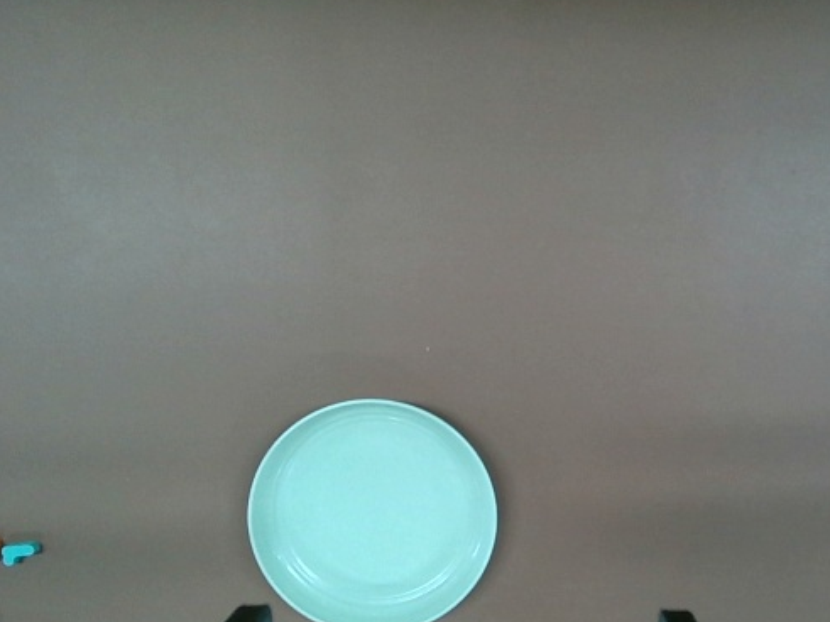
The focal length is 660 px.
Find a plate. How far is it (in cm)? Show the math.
Pixel: (372, 501)
Endpoints: (249, 517), (496, 517)
Size in the image = 496 - 249 = 247 px
Real size ~ 19.8 cm
Depth = focal length * real size / size in the image = 660 * 19.8 / 247 = 52.9 cm
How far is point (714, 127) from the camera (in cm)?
52.3
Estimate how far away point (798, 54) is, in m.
0.519
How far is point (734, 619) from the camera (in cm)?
58.2
